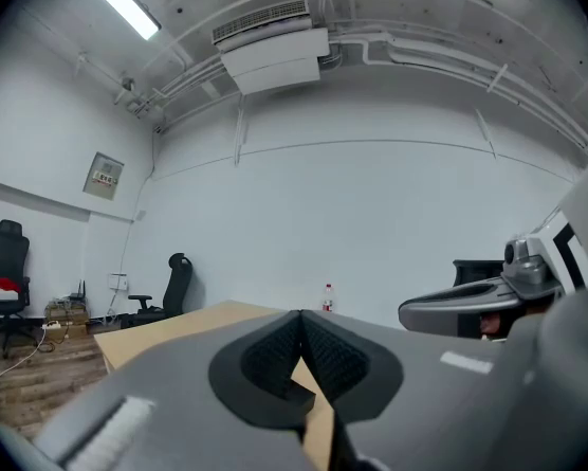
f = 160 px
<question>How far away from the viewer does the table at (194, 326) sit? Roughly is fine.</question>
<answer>In this image, the depth of the table at (194, 326) is roughly 0.7 m.</answer>
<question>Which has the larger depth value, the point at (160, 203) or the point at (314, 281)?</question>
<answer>In this photo, of the point at (160, 203) and the point at (314, 281), the more distant one is the point at (160, 203).</answer>
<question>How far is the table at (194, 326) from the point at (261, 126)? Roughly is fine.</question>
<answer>Going straight from the table at (194, 326) to the point at (261, 126) covers 1.9 m.</answer>
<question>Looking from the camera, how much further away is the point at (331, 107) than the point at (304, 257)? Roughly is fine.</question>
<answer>The point at (331, 107) is farther from the camera than the point at (304, 257) by 0.2 m.</answer>
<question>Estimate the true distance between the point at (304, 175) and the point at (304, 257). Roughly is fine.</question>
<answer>The distance separating the point at (304, 175) and the point at (304, 257) is roughly 0.7 m.</answer>
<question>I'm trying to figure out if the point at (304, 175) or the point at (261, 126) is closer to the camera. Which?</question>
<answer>Looking at the point at (304, 175) and the point at (261, 126), the camera sits closer to the point at (304, 175).</answer>
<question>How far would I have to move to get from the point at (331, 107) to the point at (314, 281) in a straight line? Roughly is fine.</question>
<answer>From the point at (331, 107) to the point at (314, 281) it is 1.7 m.</answer>
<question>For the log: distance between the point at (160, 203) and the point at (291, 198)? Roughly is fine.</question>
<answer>The segment joining the point at (160, 203) and the point at (291, 198) has a length of 1.9 m.</answer>
